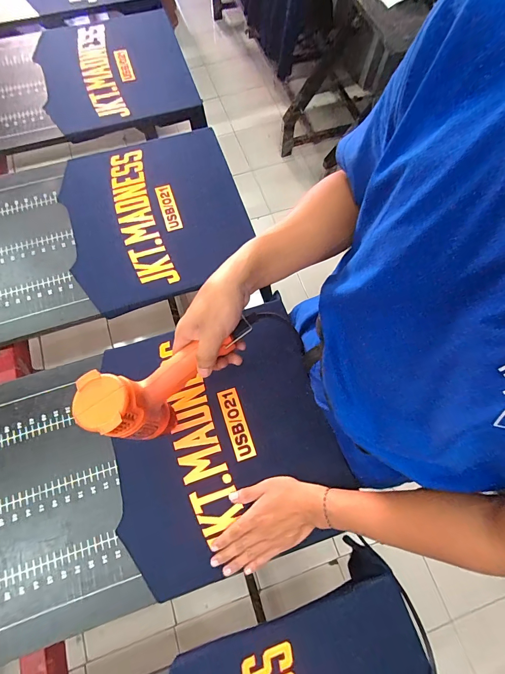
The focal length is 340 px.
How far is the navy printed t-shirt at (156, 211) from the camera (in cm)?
72.1
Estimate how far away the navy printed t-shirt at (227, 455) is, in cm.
57.0
